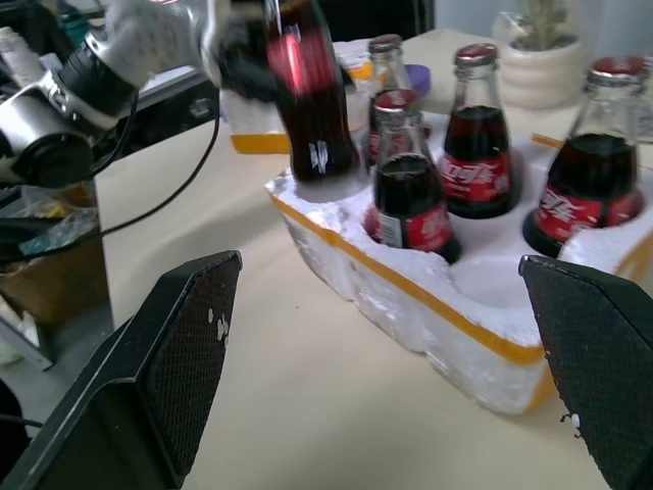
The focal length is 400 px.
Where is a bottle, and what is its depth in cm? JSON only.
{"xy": [590, 191], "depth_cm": 23.1}
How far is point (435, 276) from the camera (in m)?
0.234
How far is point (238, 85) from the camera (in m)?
0.329
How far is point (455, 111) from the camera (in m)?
0.279
